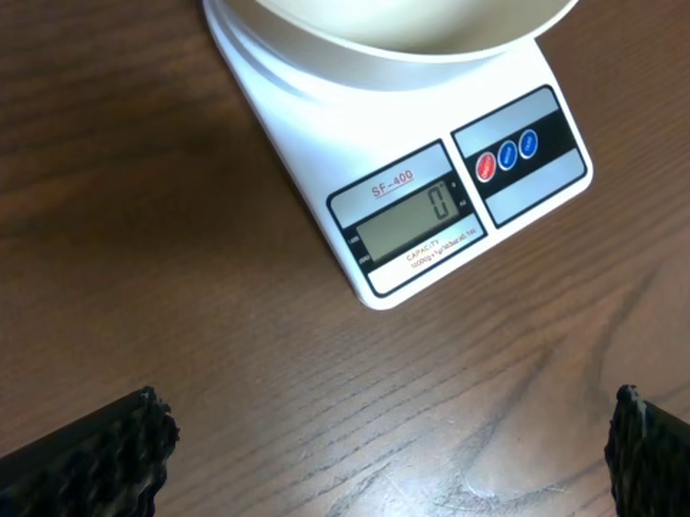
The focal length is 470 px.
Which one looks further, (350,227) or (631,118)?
(631,118)

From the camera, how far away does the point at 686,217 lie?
271 millimetres

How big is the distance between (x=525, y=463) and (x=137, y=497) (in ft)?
0.695

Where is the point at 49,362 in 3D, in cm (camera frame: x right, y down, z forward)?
(-12.8, 4.6, 21.8)

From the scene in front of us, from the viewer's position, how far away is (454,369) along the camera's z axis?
241 millimetres

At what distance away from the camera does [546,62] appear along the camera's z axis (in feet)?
0.881

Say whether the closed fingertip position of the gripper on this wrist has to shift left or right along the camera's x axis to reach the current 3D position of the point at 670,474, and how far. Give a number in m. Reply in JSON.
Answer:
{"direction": "right", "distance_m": 0.046}

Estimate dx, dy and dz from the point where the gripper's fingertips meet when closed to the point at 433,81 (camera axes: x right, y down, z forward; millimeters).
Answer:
(24, -102, 80)

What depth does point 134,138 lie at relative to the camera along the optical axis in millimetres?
233

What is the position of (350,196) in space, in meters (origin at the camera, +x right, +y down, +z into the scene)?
(0.003, -0.029, 0.222)

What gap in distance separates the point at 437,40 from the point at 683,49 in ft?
0.646

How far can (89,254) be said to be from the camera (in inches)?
8.86

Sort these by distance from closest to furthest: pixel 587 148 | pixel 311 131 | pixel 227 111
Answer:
1. pixel 311 131
2. pixel 227 111
3. pixel 587 148

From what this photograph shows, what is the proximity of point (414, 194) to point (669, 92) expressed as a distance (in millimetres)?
197

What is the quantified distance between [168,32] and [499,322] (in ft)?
0.740

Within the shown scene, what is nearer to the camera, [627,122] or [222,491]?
[222,491]

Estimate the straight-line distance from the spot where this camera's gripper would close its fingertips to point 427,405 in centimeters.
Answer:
15.2

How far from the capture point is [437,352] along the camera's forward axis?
0.241m

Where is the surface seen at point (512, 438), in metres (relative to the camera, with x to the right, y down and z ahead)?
(0.090, 0.097, 0.241)

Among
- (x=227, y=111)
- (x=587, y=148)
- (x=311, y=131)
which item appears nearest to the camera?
(x=311, y=131)

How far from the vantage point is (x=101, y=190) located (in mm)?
229

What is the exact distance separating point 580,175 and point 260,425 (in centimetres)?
21.2

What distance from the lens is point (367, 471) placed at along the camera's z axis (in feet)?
0.754

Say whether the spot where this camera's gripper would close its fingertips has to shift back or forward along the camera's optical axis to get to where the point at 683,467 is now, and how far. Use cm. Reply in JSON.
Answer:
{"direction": "back", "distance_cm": 2.5}

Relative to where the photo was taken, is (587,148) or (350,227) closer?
(350,227)

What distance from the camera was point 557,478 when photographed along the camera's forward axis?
0.793 feet

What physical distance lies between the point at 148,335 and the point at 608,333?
0.244m
